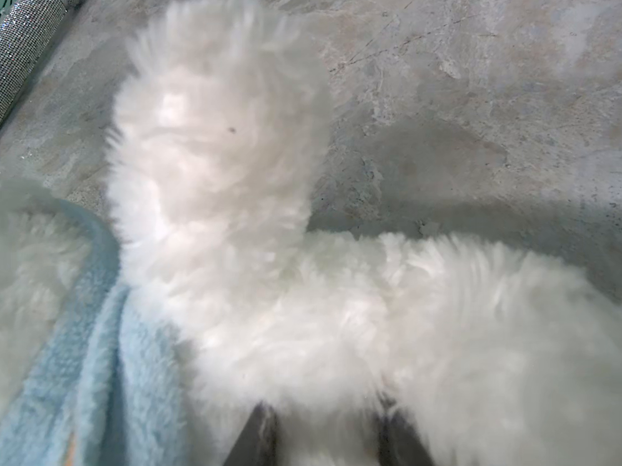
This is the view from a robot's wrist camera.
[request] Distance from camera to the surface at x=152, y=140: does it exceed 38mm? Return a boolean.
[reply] True
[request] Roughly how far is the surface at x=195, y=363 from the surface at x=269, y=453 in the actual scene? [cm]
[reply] 2.6cm
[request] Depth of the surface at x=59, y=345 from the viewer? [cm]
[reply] 10.5cm
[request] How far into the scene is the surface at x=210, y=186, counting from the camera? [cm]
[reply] 8.2cm
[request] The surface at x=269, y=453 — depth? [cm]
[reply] 8.1cm
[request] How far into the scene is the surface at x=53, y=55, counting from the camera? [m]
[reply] 0.405m
